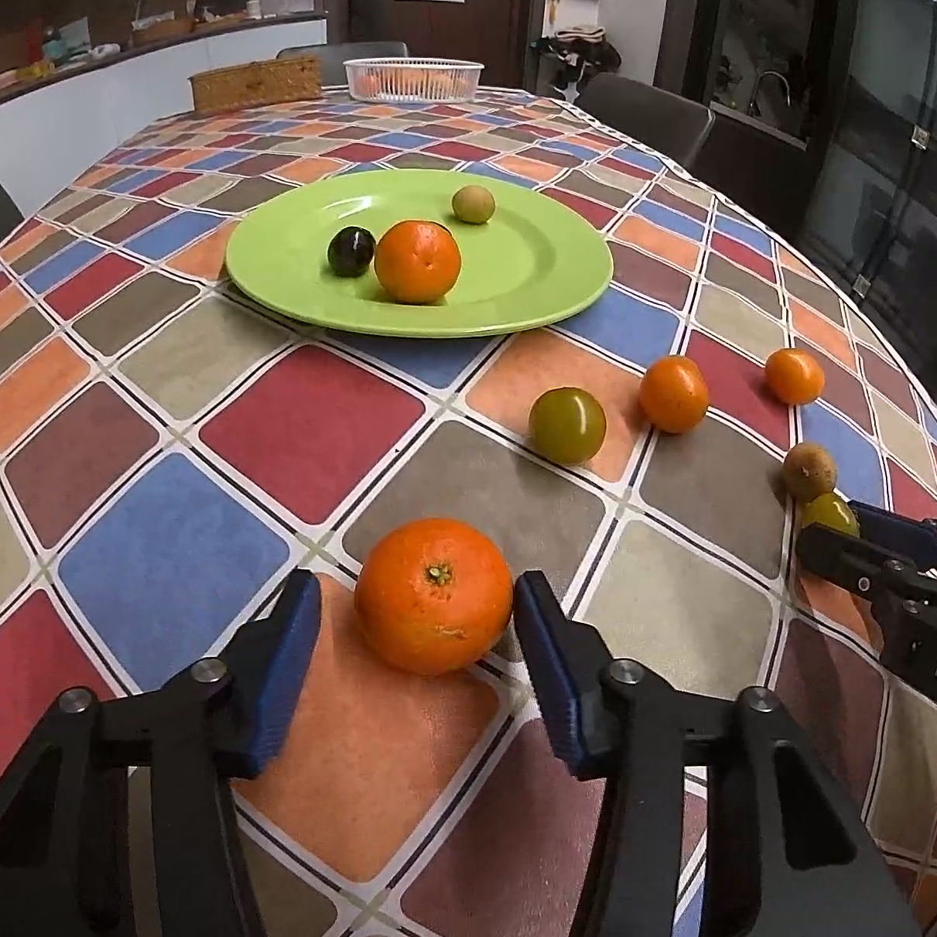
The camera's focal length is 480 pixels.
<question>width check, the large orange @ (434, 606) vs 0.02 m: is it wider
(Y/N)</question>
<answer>Y</answer>
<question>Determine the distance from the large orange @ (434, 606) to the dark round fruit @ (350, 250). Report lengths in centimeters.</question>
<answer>18.7 cm</answer>
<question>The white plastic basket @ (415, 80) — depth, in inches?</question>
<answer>24.6 in</answer>
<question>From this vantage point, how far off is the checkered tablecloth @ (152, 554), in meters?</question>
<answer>0.140 m</answer>
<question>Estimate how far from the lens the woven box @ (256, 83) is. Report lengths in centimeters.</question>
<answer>64.9 cm</answer>
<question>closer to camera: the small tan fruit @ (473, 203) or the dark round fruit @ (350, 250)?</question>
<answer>the dark round fruit</answer>
